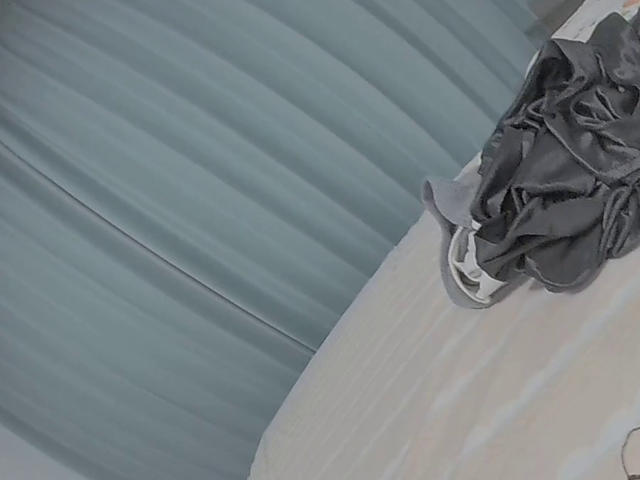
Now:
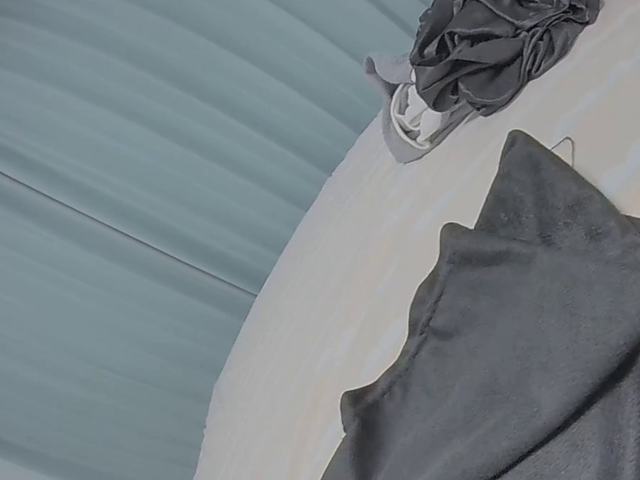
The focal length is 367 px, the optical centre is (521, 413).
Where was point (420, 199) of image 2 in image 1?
[477, 384]
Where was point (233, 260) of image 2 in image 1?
[288, 312]
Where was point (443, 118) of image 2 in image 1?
[506, 283]
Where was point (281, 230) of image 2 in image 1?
[337, 288]
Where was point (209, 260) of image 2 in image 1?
[265, 309]
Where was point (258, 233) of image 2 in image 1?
[315, 289]
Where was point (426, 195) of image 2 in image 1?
[484, 387]
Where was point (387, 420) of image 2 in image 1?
out of view
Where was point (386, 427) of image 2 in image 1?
out of view
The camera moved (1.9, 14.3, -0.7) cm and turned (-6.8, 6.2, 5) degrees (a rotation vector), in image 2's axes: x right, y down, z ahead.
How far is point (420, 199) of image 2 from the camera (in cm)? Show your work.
In image 1: (477, 384)
Lens distortion: too large to triangulate
Estimated depth: about 30.0 cm
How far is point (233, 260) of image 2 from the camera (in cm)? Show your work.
In image 1: (288, 312)
Lens distortion: too large to triangulate
Estimated depth: about 121.1 cm
